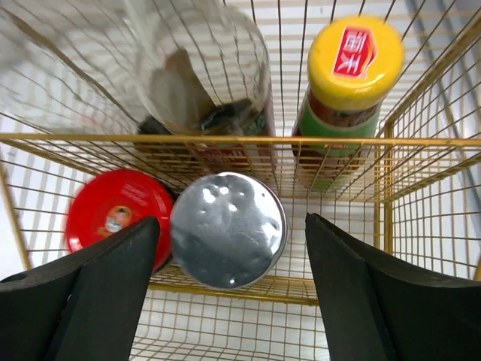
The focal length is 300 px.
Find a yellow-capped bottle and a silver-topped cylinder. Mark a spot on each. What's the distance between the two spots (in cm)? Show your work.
Yellow-capped bottle: at (353, 60), depth ~ 10.2 cm
Silver-topped cylinder: at (228, 229), depth ~ 14.2 cm
Gap in the image plane ~ 7.9 cm
Depth gap = 14.2 - 10.2 = 4.0 cm
Straight-line distance = sqrt(gap in the image plane**2 + depth gap**2) = sqrt(7.9**2 + 4.0**2) = 8.9 cm
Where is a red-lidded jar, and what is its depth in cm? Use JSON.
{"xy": [116, 218], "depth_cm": 16.7}
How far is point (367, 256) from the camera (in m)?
0.09
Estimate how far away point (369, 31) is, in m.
0.10
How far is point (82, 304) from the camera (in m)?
0.08
